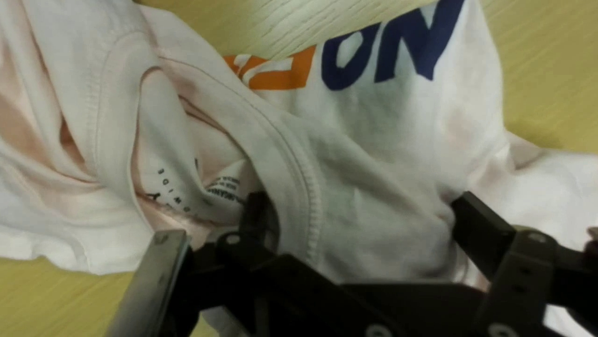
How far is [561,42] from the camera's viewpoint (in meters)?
0.197

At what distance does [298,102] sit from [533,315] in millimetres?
119

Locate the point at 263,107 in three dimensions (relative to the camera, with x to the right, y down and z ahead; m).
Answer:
(-0.016, -0.028, 0.153)

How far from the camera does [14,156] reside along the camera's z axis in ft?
0.480

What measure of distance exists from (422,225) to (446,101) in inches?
2.16

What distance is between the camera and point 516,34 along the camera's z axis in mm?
194

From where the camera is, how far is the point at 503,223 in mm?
128

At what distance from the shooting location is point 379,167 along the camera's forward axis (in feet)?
0.471

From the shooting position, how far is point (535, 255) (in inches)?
4.14

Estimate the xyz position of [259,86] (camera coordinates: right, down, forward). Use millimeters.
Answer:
(-20, -41, 168)

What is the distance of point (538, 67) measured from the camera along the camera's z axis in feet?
0.647

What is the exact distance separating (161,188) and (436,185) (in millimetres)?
119

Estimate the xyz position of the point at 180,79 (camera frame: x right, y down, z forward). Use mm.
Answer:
(-53, -40, 152)

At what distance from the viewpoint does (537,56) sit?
0.645 feet

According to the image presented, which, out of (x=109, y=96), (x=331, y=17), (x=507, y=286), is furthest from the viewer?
(x=331, y=17)

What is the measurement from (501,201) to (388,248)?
0.223 feet

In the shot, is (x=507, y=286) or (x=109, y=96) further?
(x=109, y=96)

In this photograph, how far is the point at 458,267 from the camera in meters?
0.152

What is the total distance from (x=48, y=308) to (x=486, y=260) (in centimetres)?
21.5

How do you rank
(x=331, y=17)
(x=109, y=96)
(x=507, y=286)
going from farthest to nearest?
(x=331, y=17) → (x=109, y=96) → (x=507, y=286)

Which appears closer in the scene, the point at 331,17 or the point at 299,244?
the point at 299,244

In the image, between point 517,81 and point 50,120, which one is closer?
point 50,120

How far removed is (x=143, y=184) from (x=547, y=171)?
194 millimetres
